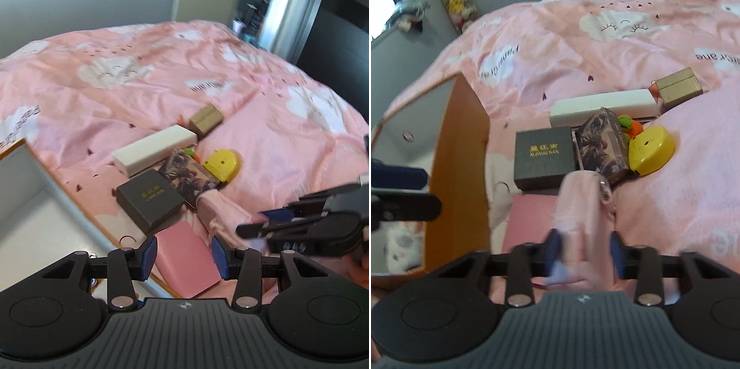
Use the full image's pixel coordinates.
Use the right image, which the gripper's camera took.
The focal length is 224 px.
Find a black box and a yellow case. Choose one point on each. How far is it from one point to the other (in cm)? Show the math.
Black box: pixel (544, 157), depth ≈ 26.3 cm
Yellow case: pixel (651, 149), depth ≈ 20.8 cm
Offset in the image plane ≈ 11.2 cm
Depth offset = 26.3 − 20.8 = 5.5 cm
Distance = √(offset in the image plane² + depth offset²) = √(11.2² + 5.5²) = 12.5 cm
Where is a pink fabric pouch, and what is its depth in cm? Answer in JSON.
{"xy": [580, 203], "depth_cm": 14.6}
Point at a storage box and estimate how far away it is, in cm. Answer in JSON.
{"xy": [461, 161], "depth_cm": 24.6}
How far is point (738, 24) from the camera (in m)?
0.423
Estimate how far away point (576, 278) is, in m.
0.117
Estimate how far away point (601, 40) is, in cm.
44.6
